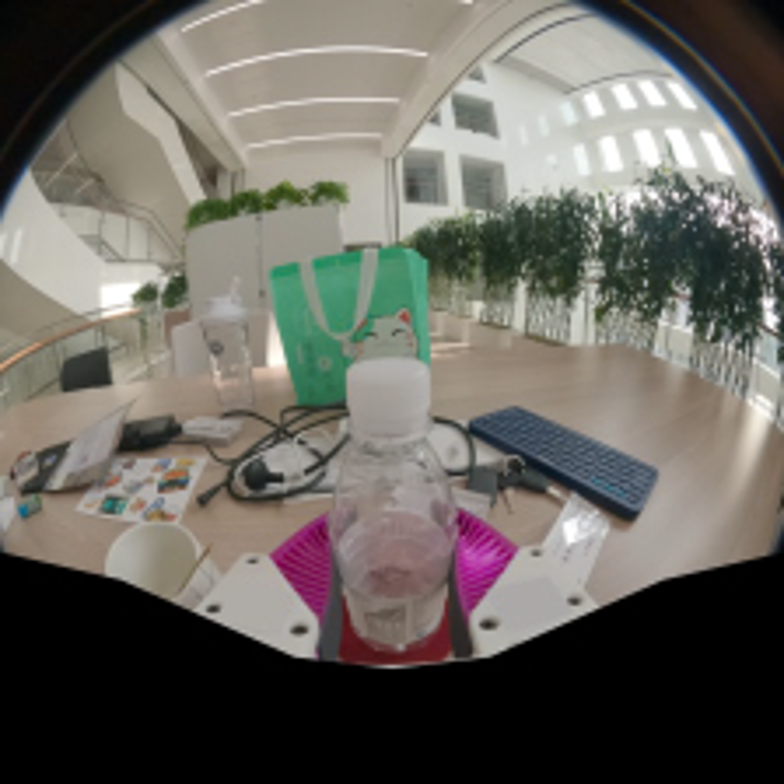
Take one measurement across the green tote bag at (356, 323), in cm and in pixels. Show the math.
True size: about 24.2 cm
Edge pixels: (280, 339), (424, 310)
Apparent size = sqrt((424 - 280)^2 + (339 - 310)^2) = 147 px
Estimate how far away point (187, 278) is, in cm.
219.0
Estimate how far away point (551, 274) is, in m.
2.287
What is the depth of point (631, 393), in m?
0.531
